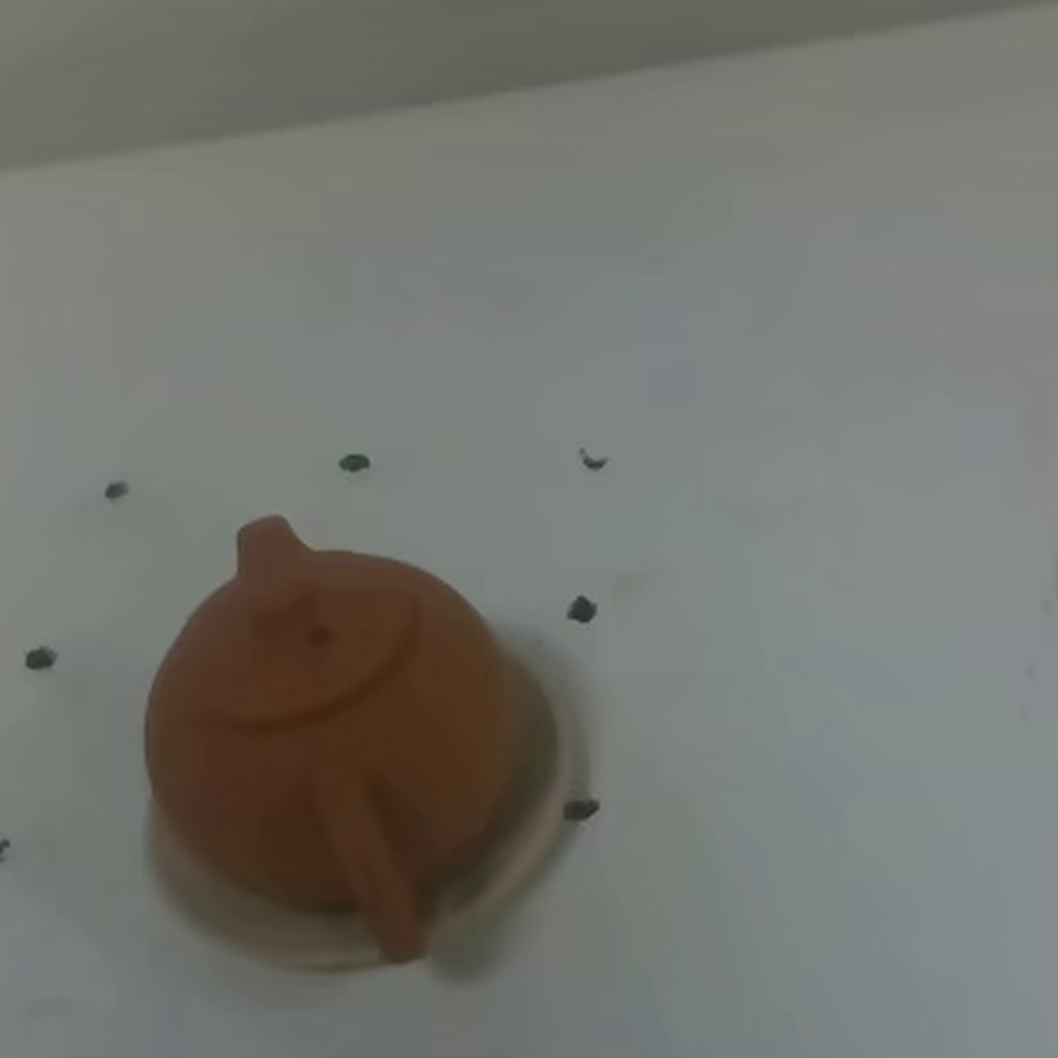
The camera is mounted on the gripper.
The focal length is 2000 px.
After a quarter turn to the right, which edge would the lid at pixel (311, 627) be closer to, the top or bottom?
Answer: top
If the small round reddish-brown clay teapot at pixel (334, 743) swapped spots with whatever lies at the centre of the frame, would the centre item head right or left?
Answer: left
Trimming the picture strip by strip from its bottom, does the handle at pixel (377, 878) survive longer than the lid at pixel (311, 627)?
Answer: no
